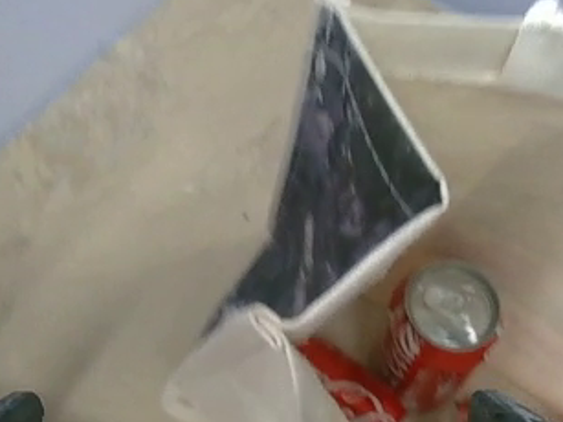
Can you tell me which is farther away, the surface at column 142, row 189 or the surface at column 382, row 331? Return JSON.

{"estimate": "surface at column 142, row 189"}

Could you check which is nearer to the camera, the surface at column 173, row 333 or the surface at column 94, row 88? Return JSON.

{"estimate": "surface at column 173, row 333"}

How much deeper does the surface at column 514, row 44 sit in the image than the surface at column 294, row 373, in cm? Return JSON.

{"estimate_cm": 5}

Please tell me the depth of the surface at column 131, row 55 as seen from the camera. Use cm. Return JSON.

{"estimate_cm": 63}

